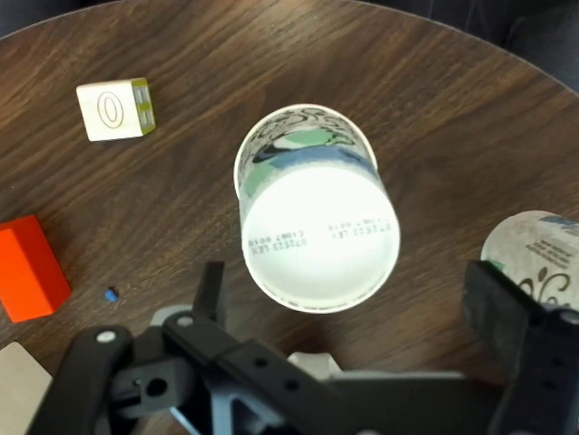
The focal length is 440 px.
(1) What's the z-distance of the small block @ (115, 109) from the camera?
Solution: 9.2 inches
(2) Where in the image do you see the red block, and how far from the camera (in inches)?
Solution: (20, 269), 10.3 inches
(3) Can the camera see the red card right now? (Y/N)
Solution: N
